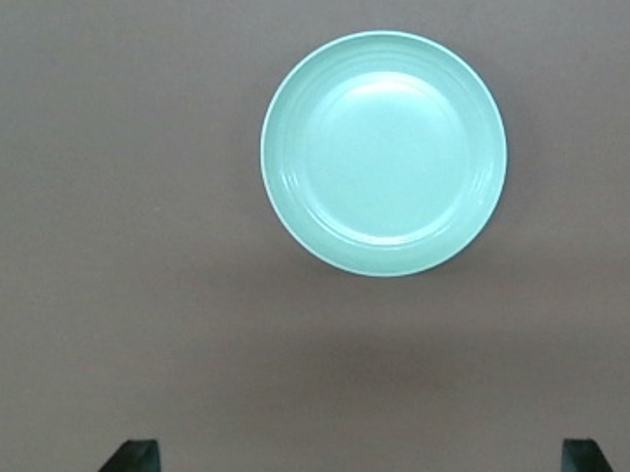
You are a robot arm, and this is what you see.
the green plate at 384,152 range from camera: 55.3 centimeters
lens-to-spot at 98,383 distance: 63.8 centimeters
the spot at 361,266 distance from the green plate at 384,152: 9.5 centimeters
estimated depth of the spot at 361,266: 56.1 centimeters
